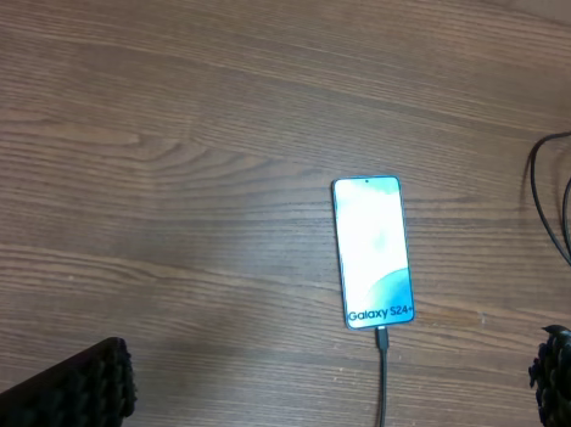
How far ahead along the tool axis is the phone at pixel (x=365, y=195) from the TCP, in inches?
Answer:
Close to 12.6 in.
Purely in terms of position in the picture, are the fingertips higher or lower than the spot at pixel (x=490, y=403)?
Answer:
The fingertips are higher in the picture.
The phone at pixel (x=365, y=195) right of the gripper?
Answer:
Yep.
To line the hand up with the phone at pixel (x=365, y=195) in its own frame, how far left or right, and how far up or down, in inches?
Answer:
You'd move 1.8 in right and 3.5 in down.
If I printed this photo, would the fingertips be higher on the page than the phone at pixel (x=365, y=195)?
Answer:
Nope.
